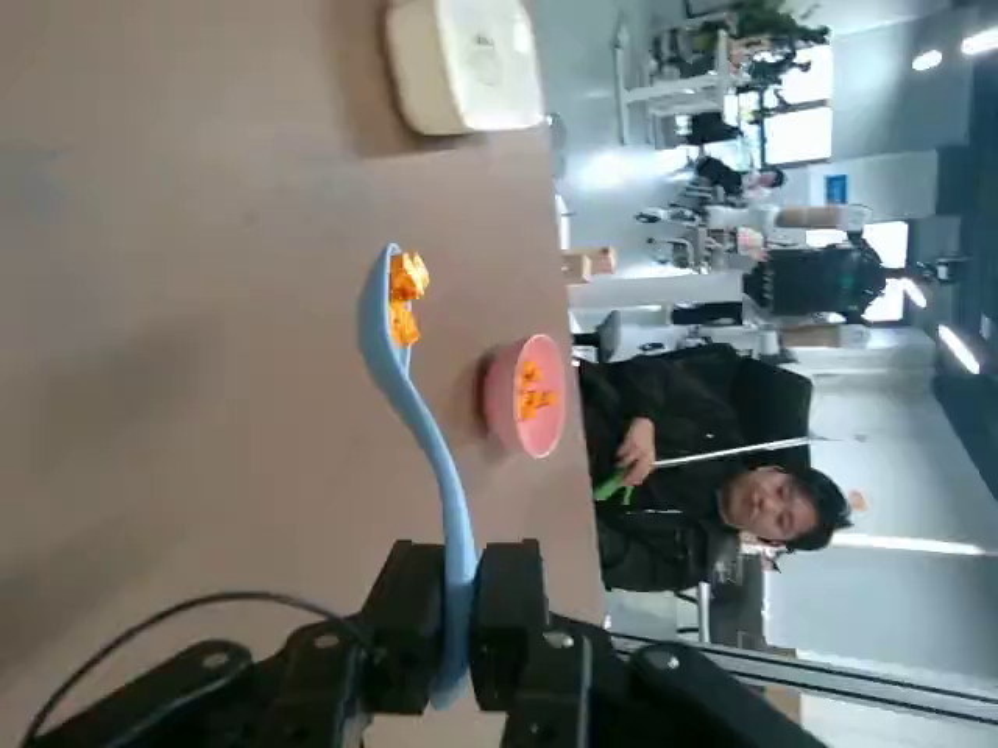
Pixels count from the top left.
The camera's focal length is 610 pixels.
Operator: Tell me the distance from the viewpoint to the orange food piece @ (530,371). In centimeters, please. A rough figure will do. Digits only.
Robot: 70
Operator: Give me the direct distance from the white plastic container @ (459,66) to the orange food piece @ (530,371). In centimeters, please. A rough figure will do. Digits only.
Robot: 34
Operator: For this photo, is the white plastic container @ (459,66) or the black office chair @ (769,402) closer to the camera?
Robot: white plastic container
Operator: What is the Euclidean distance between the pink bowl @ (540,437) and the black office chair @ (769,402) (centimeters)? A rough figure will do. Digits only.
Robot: 114
